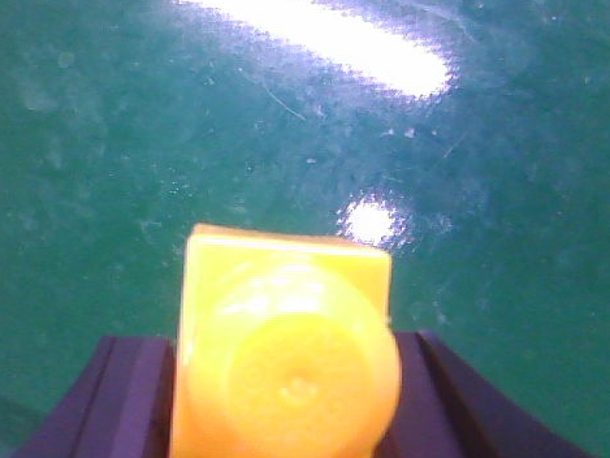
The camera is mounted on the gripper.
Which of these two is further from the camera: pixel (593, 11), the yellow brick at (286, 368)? Pixel (593, 11)
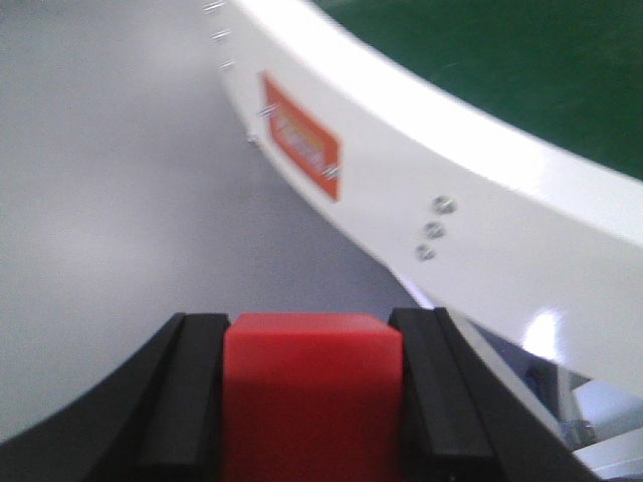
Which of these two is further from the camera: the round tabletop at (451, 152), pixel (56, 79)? Pixel (56, 79)
